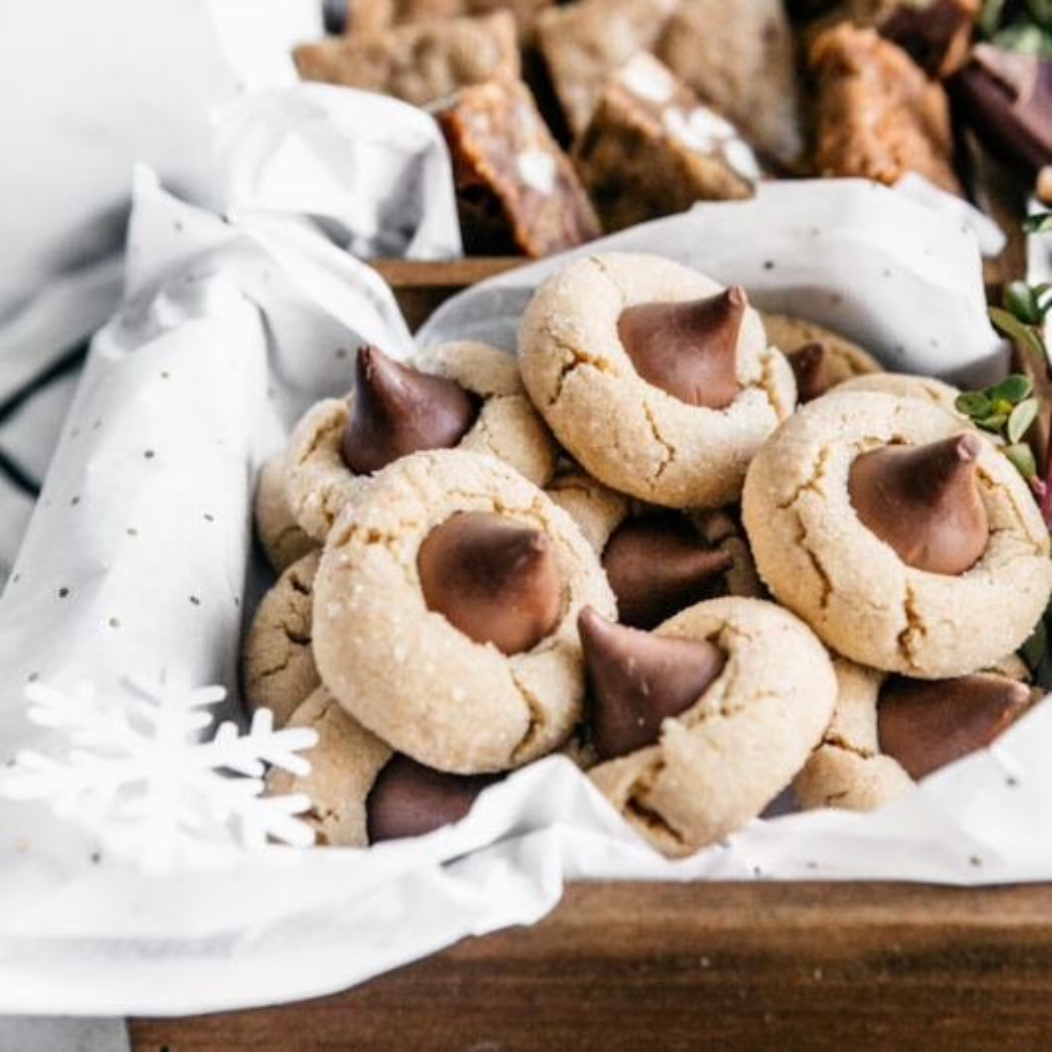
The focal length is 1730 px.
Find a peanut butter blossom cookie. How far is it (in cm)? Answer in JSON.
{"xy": [457, 614], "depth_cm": 26.8}
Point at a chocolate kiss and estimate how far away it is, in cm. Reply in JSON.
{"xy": [640, 681], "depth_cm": 26.4}
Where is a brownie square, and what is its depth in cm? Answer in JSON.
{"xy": [417, 56], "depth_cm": 43.1}
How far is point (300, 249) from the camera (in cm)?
36.4
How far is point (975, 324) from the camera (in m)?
0.345
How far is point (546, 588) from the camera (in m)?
0.270
